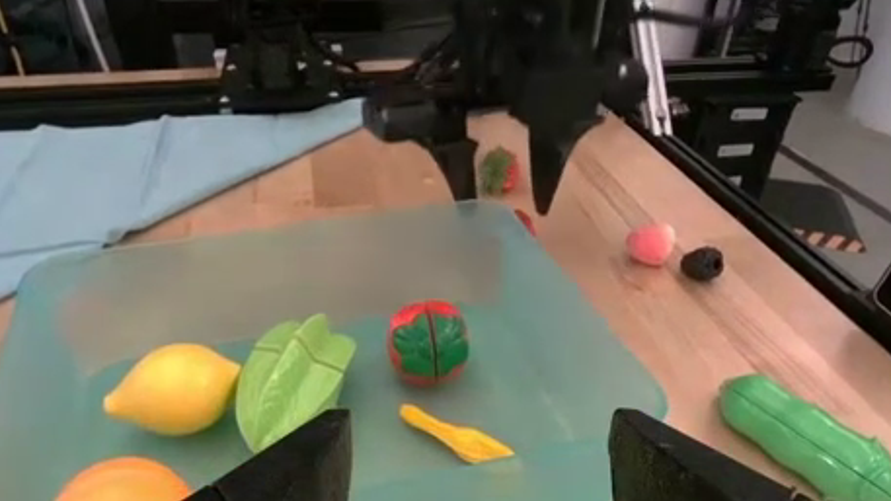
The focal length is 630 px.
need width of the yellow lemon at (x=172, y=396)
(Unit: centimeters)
about 4.6 centimetres
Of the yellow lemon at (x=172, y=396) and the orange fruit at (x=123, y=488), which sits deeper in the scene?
the yellow lemon
